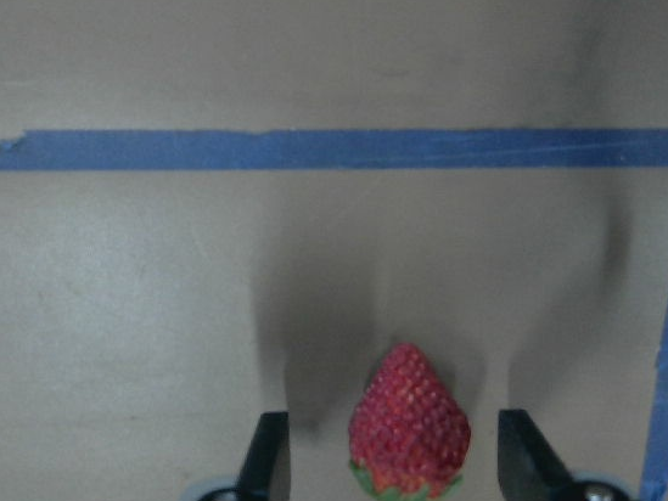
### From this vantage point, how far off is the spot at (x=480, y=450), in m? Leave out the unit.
0.167

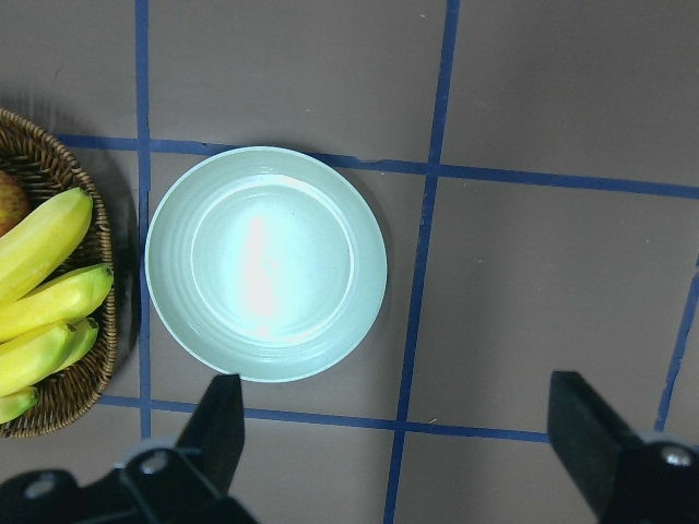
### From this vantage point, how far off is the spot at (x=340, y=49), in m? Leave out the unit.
0.399

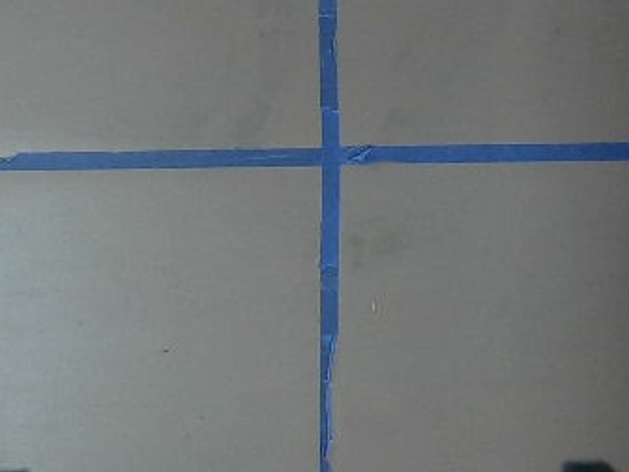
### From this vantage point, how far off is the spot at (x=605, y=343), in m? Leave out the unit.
0.512

